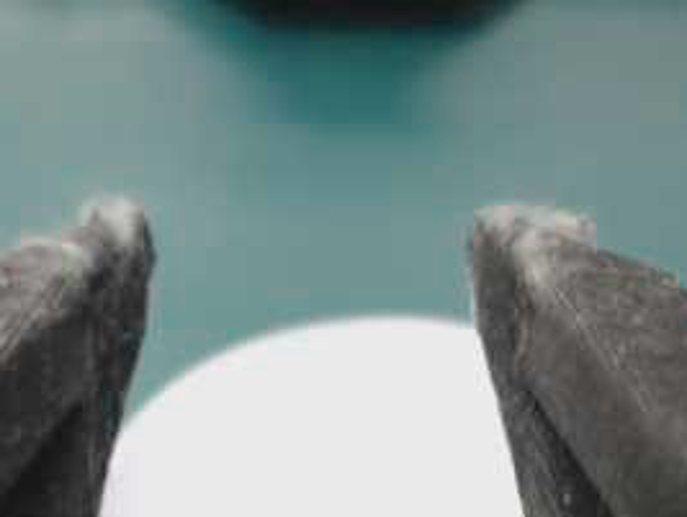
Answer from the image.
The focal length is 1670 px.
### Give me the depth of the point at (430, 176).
643 mm

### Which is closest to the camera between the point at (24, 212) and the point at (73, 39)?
The point at (24, 212)

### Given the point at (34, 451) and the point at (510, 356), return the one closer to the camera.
The point at (34, 451)

